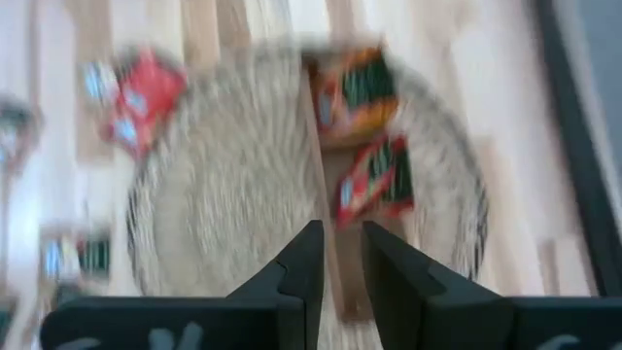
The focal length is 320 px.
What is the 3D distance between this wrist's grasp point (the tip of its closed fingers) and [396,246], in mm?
28

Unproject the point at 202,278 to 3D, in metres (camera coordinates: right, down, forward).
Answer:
(-0.113, 0.104, 0.324)

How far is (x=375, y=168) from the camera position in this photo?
0.27m

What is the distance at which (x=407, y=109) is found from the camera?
340 millimetres

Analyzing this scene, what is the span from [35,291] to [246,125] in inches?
11.32

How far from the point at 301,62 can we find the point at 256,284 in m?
0.26

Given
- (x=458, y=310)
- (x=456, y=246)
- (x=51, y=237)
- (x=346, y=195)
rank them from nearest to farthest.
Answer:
(x=458, y=310), (x=346, y=195), (x=456, y=246), (x=51, y=237)

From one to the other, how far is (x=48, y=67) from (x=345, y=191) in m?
0.39

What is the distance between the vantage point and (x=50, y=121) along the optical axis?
363 mm

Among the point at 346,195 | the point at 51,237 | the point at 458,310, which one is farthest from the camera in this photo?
the point at 51,237

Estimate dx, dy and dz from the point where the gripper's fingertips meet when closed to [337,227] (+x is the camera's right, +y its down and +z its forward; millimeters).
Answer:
(13, 25, 168)

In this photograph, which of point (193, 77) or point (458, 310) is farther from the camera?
point (193, 77)

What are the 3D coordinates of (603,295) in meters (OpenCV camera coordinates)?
(0.284, 0.115, 0.304)

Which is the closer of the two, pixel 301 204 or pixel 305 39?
pixel 301 204

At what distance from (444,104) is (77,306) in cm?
36.4

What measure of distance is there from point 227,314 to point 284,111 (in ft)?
1.06

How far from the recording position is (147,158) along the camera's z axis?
0.35 metres

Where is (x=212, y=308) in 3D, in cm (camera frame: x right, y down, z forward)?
(-1.1, 1.5, 3.5)

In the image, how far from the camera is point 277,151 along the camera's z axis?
0.34 m

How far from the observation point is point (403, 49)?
1.161 feet

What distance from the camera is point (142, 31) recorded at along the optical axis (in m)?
0.37

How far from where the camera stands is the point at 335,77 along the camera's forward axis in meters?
0.30

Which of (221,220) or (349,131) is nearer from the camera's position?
(349,131)

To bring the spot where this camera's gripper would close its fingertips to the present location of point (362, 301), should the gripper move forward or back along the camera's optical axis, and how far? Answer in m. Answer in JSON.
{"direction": "forward", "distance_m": 0.161}

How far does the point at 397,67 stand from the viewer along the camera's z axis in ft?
1.15

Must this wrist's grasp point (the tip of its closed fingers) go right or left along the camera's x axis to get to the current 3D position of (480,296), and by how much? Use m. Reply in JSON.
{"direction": "right", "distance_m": 0.021}

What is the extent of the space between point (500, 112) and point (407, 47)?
4.85 inches
